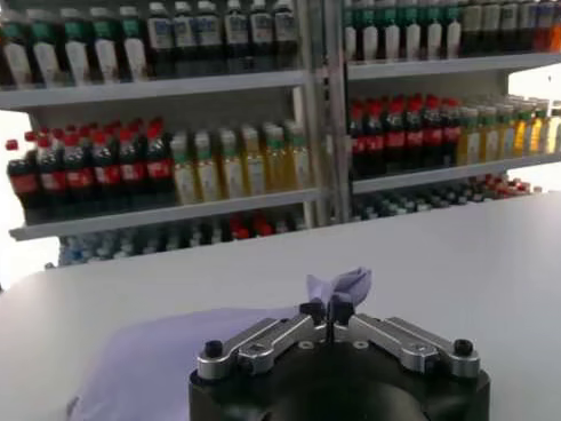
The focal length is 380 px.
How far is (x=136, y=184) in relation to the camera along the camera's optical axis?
1.127 metres

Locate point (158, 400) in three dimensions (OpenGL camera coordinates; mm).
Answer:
(-103, -162, -322)

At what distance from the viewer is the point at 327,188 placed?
44.68 inches

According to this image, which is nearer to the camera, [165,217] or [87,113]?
[165,217]

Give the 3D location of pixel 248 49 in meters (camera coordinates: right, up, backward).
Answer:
(-0.093, 0.474, -1.128)

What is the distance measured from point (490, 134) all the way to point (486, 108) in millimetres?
96

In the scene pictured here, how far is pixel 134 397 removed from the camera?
0.326 metres

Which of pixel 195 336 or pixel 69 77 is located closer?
pixel 195 336

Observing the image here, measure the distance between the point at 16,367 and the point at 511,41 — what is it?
1.563 metres

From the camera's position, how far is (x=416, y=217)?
692mm

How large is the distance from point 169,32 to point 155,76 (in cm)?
12.6

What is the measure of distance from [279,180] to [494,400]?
0.960 metres

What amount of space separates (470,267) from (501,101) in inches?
46.38

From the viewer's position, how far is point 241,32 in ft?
3.616

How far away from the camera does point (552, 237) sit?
564 millimetres

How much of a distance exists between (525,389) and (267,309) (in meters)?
0.261

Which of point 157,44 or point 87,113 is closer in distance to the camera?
point 157,44

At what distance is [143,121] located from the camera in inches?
52.91

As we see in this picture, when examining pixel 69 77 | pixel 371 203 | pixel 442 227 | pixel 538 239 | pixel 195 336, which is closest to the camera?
pixel 195 336

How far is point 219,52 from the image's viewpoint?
1114 millimetres

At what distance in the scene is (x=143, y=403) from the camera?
32.1 cm

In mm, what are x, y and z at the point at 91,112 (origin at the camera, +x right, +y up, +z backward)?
(-646, 335, -1337)

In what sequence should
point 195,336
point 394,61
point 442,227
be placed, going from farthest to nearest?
point 394,61 → point 442,227 → point 195,336
